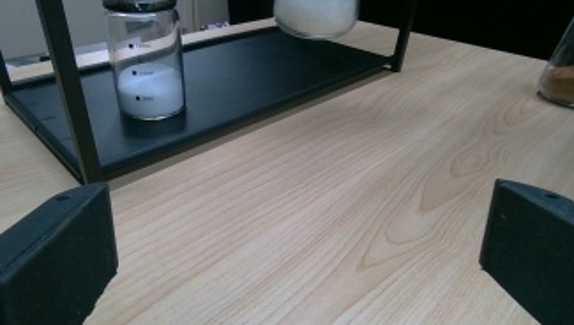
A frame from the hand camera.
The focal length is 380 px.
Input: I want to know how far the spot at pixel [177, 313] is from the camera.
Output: Seen from the camera, the spot at pixel [177, 313] lies at a depth of 20.3 centimeters.
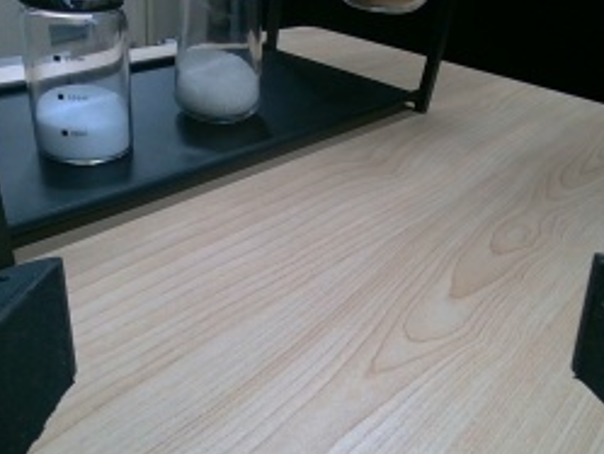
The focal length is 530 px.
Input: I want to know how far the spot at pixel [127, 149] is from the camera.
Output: Seen from the camera, the spot at pixel [127, 149] lies at a depth of 38.2 centimeters.
